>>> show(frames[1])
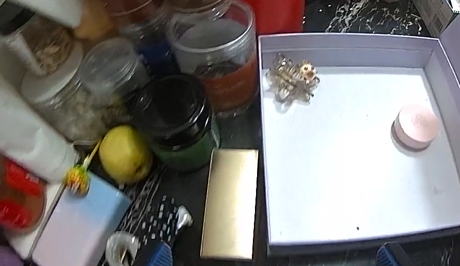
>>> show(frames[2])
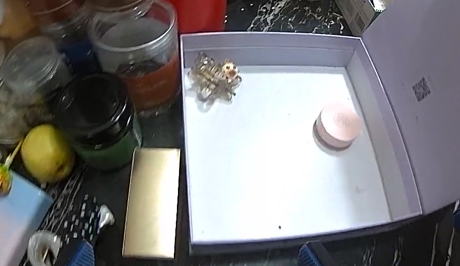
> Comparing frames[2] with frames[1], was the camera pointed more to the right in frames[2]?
Yes.
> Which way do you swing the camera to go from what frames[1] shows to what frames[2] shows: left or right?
Right.
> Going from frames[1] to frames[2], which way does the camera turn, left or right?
Right.
